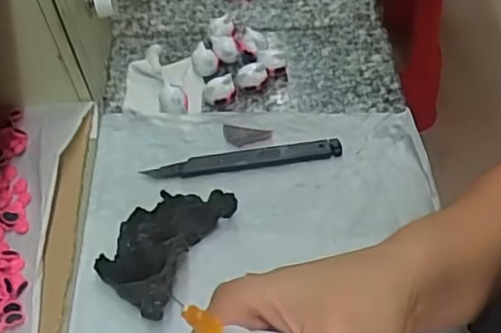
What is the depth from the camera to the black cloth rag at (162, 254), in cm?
41.2
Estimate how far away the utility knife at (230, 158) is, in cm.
46.2
